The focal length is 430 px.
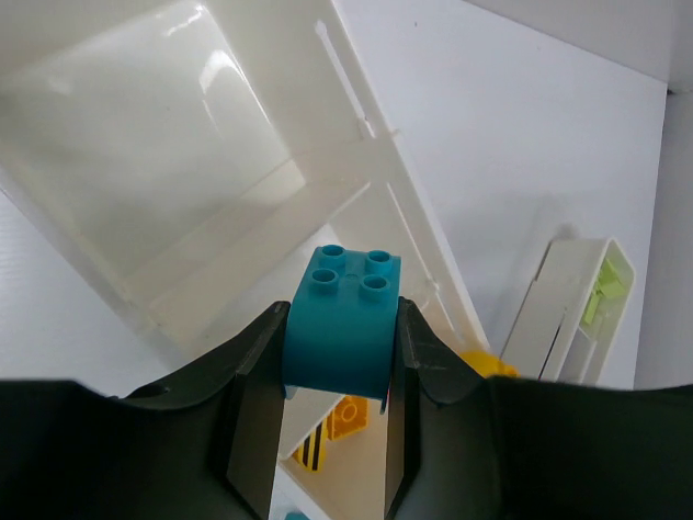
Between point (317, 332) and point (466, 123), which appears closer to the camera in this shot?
point (317, 332)

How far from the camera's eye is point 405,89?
1.064 feet

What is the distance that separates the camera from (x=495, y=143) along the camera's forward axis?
0.40 metres

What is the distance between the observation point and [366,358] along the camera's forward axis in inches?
4.72

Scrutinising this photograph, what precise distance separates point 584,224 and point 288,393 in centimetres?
50.1

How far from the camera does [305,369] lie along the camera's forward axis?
0.398 ft

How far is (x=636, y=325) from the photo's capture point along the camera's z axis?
659 mm

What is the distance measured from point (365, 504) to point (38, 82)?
0.29m

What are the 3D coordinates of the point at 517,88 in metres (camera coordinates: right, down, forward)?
(0.161, -0.162, 0.405)

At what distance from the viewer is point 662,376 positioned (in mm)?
711

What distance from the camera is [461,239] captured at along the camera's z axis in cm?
38.5

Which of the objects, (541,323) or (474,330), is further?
(541,323)

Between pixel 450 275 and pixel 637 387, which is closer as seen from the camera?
pixel 450 275

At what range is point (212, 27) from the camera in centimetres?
23.6

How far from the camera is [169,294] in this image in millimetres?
240

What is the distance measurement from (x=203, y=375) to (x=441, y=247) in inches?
6.72

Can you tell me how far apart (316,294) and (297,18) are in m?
0.13

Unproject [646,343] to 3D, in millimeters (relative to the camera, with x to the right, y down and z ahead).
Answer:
(511, 143, 726)

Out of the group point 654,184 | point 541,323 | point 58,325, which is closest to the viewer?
point 58,325

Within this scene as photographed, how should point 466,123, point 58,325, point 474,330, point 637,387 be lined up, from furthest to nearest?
point 637,387 > point 466,123 > point 474,330 > point 58,325

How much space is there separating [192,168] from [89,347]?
0.356ft

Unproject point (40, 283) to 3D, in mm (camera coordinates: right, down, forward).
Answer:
(-147, 11, 203)

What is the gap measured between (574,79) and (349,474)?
45.3 centimetres
